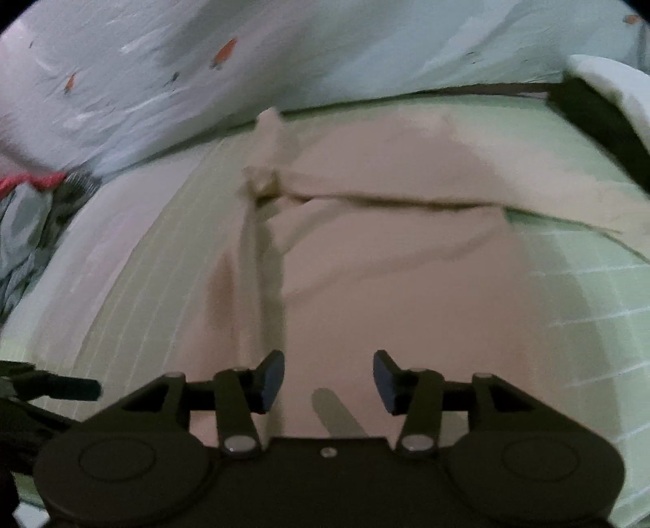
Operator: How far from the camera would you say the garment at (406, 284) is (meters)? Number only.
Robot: 0.212
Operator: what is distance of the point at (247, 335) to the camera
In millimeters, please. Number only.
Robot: 211
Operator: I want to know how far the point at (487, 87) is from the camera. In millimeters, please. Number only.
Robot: 433
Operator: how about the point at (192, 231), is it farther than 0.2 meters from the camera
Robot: Yes
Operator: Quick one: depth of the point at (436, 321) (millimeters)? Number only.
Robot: 190
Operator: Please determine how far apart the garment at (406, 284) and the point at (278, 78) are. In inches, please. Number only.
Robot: 17.8
